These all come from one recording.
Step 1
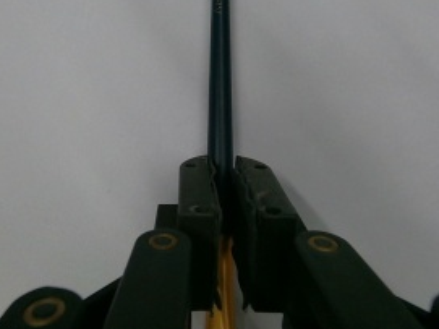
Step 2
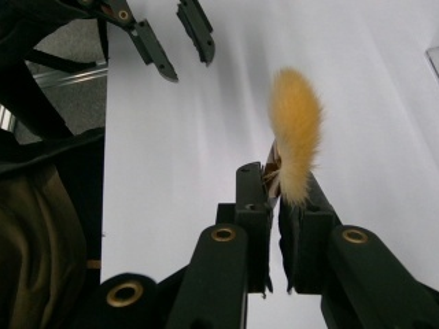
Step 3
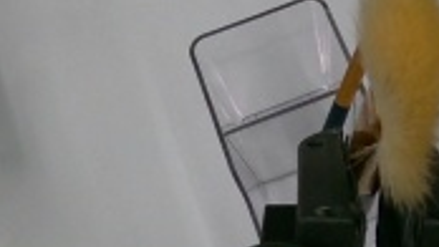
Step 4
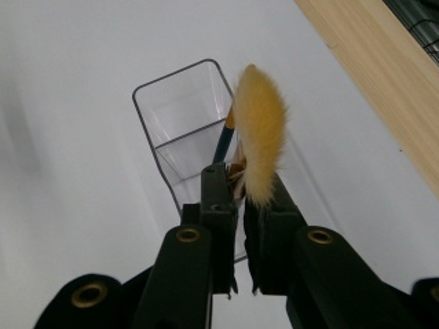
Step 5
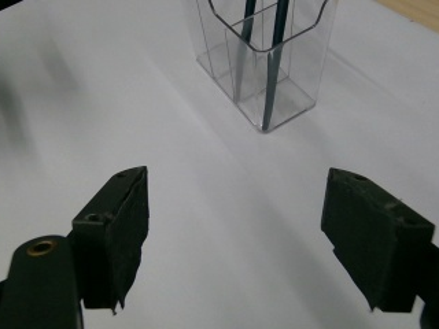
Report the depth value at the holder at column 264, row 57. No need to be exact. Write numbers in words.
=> nineteen centimetres
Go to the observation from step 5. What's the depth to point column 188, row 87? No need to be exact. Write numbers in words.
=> thirty centimetres
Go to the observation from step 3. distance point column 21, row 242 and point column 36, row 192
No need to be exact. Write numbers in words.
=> three centimetres
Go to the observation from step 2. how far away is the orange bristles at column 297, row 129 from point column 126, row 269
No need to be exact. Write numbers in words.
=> twenty-two centimetres
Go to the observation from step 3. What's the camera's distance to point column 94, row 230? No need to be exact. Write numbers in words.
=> thirty-three centimetres
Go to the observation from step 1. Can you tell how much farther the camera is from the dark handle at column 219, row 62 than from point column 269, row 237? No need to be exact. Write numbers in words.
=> five centimetres
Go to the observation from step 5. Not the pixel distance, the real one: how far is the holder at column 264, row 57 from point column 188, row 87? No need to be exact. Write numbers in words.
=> thirteen centimetres
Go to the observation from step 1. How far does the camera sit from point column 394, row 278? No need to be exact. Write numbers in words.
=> eleven centimetres
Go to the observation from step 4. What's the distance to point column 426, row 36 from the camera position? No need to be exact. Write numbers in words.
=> one hundred fifteen centimetres
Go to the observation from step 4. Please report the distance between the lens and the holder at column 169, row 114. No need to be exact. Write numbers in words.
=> thirty centimetres
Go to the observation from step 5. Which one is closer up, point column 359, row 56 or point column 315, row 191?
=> point column 315, row 191
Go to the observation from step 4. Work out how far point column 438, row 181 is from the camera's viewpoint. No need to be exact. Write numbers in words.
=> thirty centimetres
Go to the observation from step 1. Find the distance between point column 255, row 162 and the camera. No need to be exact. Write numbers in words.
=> ten centimetres
